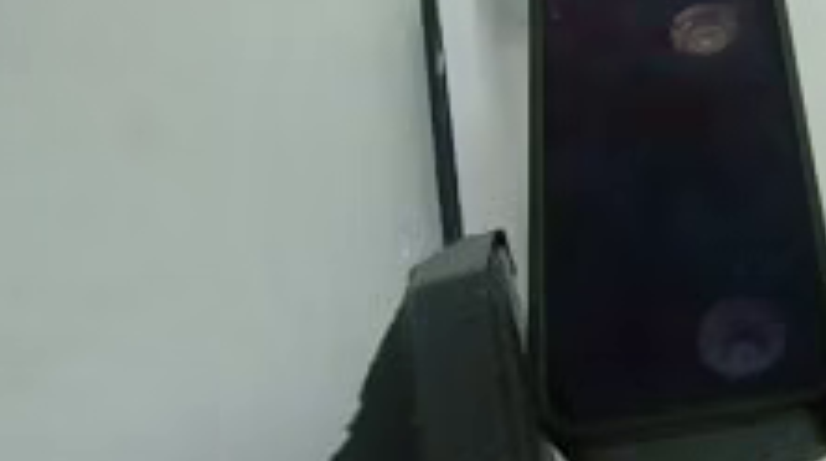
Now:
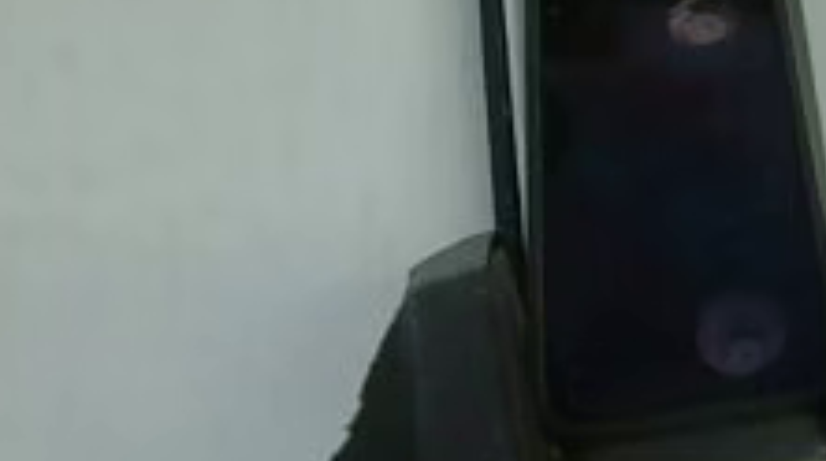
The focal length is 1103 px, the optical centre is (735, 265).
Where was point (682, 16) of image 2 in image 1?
moved
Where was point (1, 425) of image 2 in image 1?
out of view
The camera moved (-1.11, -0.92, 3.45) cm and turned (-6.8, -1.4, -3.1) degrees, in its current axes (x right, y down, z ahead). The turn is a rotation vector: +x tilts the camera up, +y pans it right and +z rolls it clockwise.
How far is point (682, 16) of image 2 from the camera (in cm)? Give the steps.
Same point in image 1: it moved, so can't triangulate
Estimated depth ≈ 12.6 cm
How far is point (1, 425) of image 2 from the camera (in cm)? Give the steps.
Same point in image 1: out of view, so can't triangulate
Estimated depth ≈ 14.3 cm
